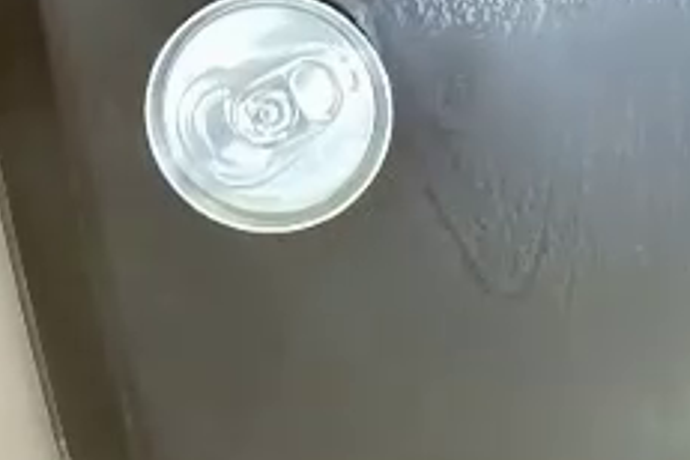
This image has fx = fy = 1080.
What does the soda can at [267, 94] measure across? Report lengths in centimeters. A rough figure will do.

approx. 5 centimeters

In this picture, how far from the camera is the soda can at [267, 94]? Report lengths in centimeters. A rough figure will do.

approx. 22 centimeters

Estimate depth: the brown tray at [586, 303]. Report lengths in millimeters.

approx. 369 millimeters

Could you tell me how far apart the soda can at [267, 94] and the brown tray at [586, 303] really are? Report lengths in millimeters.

approx. 183 millimeters

